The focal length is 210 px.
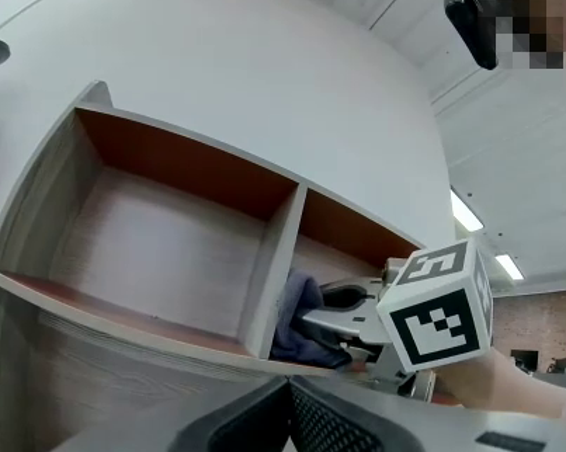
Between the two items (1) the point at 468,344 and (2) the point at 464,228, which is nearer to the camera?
(1) the point at 468,344

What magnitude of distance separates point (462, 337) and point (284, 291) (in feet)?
0.528

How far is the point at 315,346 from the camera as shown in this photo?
201mm

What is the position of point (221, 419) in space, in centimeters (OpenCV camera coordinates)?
(-2.2, 6.5, 5.2)

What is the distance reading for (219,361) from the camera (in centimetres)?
15.9

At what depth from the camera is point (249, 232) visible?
1.187 feet

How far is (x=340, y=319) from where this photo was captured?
0.177 m

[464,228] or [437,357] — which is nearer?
[437,357]

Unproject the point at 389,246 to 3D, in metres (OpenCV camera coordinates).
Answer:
(0.185, 0.030, 0.343)

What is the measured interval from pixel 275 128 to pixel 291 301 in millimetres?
400

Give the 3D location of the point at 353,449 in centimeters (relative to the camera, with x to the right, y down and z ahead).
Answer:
(2.4, 7.4, 4.4)

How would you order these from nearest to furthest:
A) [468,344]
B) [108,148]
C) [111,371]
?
[468,344] → [111,371] → [108,148]

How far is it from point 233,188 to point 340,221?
0.164 meters

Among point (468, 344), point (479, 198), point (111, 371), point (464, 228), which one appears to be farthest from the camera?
point (464, 228)

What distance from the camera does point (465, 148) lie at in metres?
1.508

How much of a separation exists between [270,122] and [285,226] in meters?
0.325

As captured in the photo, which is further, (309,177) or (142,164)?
(309,177)

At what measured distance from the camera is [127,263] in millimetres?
271

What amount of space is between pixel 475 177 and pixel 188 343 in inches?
101.45

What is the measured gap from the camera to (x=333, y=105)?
0.587m

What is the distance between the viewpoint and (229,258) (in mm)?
334

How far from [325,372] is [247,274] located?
7.74 inches

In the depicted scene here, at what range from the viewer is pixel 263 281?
256mm
